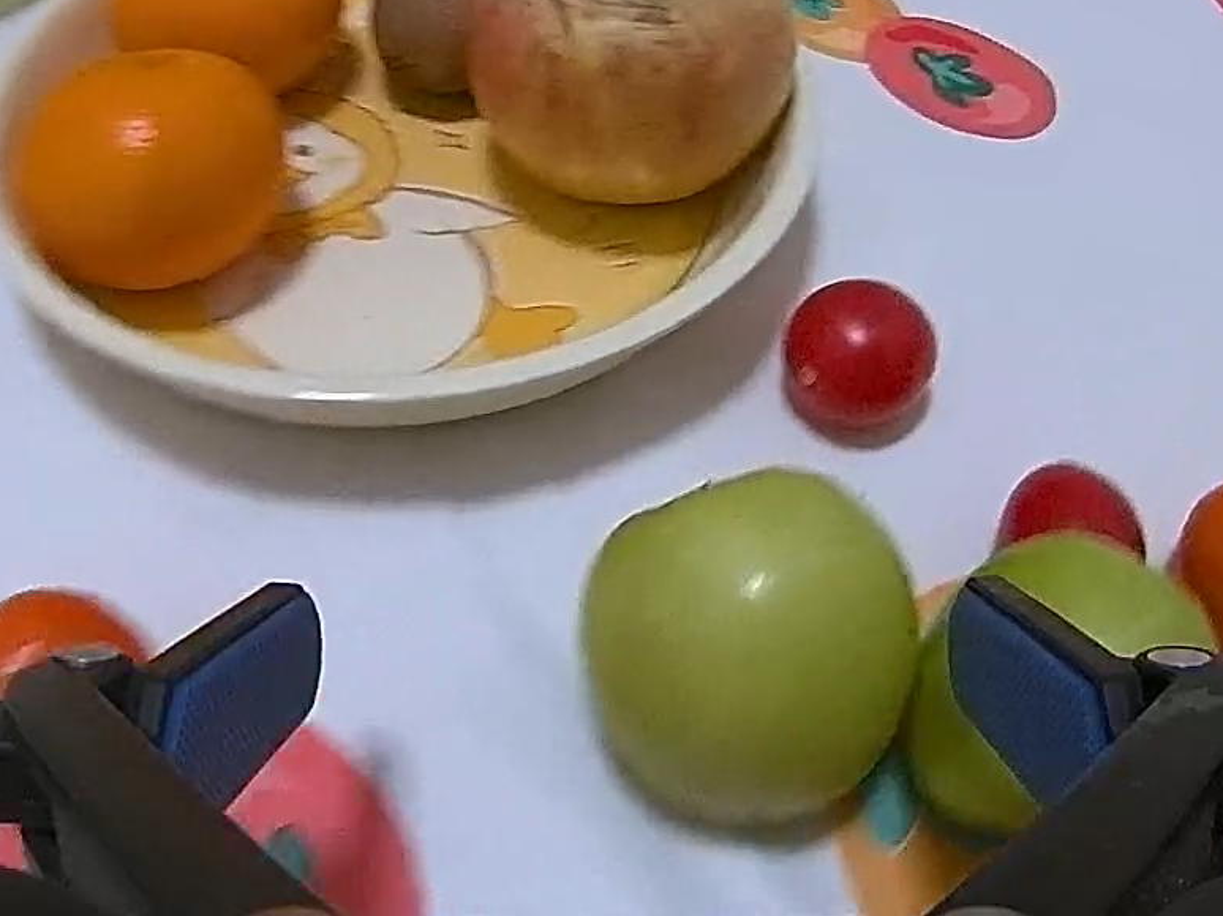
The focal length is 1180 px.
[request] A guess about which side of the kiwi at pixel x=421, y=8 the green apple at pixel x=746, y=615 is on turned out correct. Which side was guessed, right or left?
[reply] right
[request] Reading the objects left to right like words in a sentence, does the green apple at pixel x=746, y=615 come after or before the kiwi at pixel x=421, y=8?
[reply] after
